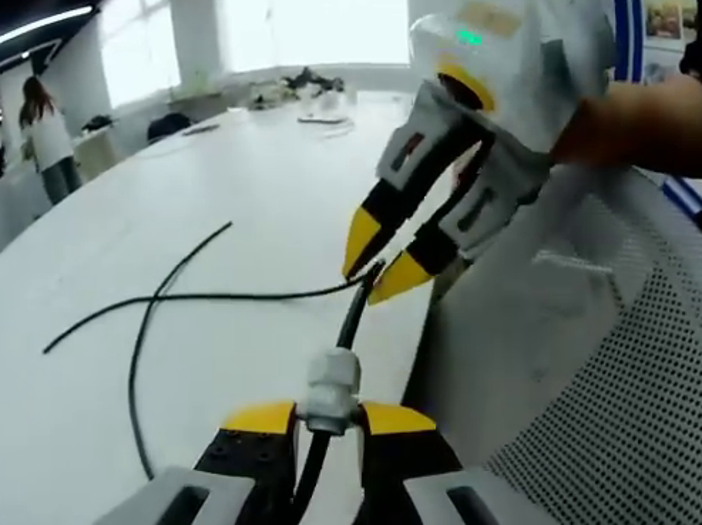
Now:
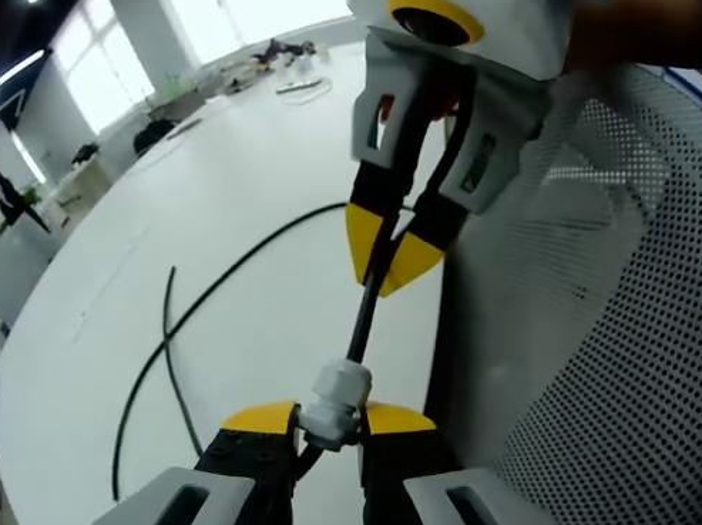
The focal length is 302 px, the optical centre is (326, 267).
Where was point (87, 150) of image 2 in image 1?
[100, 120]
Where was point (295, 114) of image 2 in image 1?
[311, 146]
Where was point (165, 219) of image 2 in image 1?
[163, 212]
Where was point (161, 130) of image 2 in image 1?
[178, 124]
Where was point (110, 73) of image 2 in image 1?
[145, 52]
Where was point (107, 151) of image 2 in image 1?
[119, 128]
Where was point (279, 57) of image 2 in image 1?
[308, 87]
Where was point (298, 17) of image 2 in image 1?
[337, 52]
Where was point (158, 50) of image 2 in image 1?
[196, 45]
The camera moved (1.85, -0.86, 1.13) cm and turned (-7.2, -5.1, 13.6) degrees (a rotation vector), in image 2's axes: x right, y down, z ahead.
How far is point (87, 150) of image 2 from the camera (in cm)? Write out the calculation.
Same point in image 1: (100, 120)
Lens distortion: too large to triangulate
Depth by eye ≈ 236.0 cm
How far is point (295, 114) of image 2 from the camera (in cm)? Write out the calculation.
Same point in image 1: (311, 146)
Lens distortion: too large to triangulate
Depth by eye ≈ 71.0 cm
